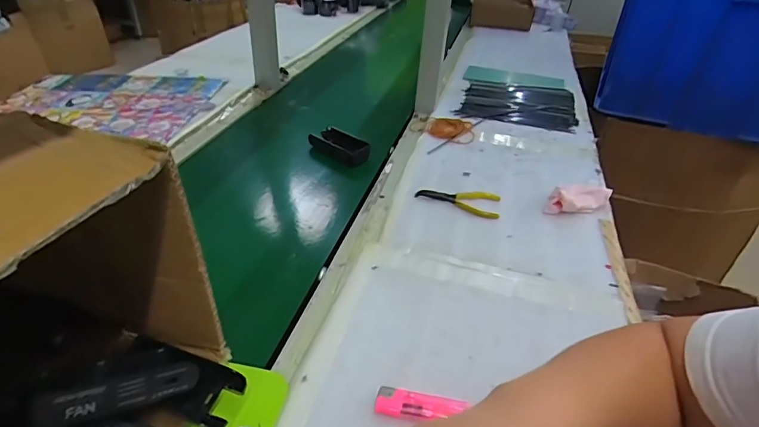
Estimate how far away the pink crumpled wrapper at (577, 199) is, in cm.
64.2
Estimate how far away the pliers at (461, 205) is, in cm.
64.4
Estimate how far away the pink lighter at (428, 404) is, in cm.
38.0
